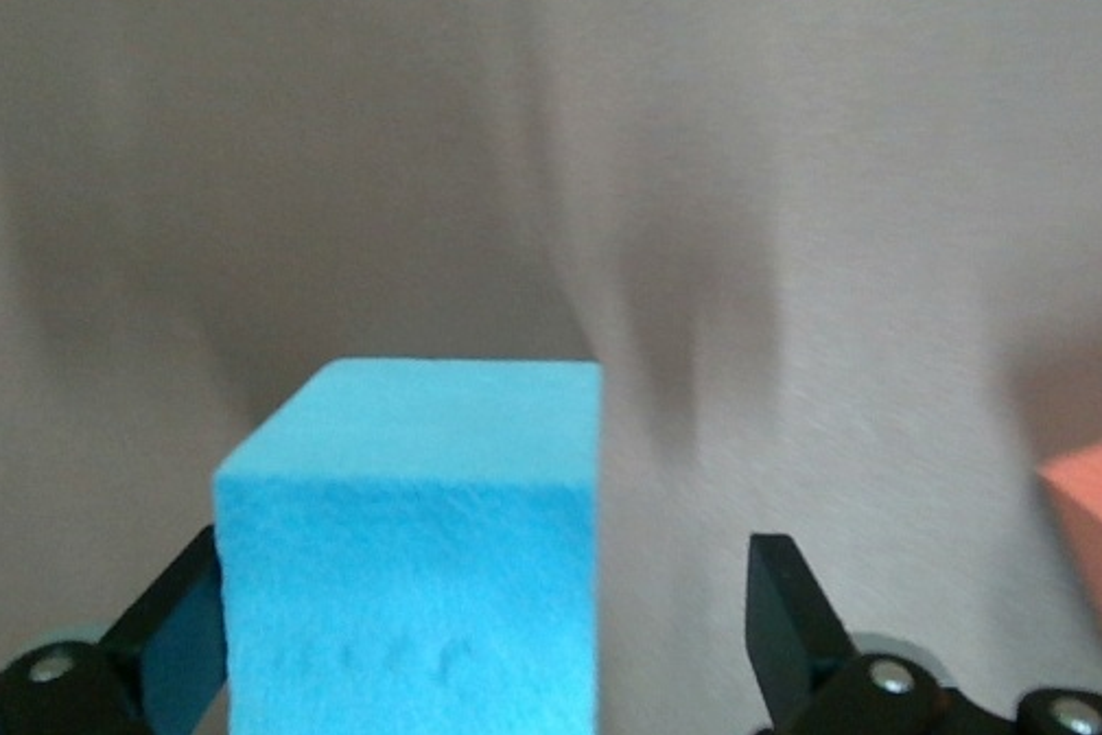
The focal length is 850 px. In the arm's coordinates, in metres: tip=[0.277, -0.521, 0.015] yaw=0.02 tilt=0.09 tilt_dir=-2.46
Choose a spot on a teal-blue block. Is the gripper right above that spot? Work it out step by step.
Teal-blue block: at (407, 510)
Spot straight below the gripper: (500, 576)
Gap right in the image ≈ -0.007 m
Gap up in the image ≈ 0.031 m
Image right, in the arm's axes = (cos(yaw), sin(yaw)) = (cos(0.02), sin(0.02)) = (1.000, 0.020)
Image up, in the arm's axes = (-sin(yaw), cos(yaw)) = (-0.020, 1.000)
Move = gap right × image right + gap up × image up = -0.007 × (1.000, 0.020) + 0.031 × (-0.020, 1.000) = (-0.008, 0.031) m
Target = tip + move = (0.277, -0.521) + (-0.008, 0.031) = (0.269, -0.490) m
Distance to move = √((-0.008)² + 0.031²) = 0.032 m
Lined up (within 0.02 m)? 0.032 ≥ 0.02, so no
